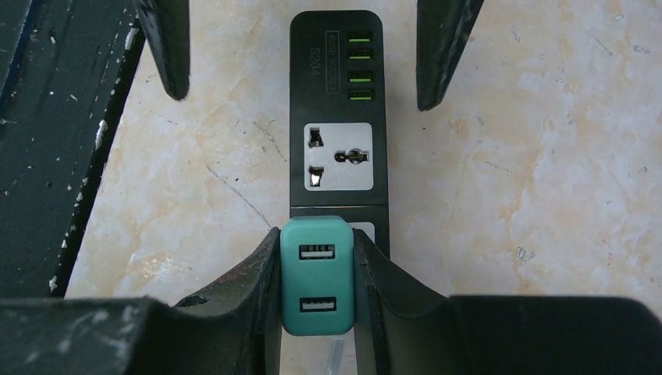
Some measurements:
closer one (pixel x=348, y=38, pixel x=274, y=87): pixel x=348, y=38
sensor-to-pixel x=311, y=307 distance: 0.114 meters
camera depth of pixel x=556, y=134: 0.213 meters
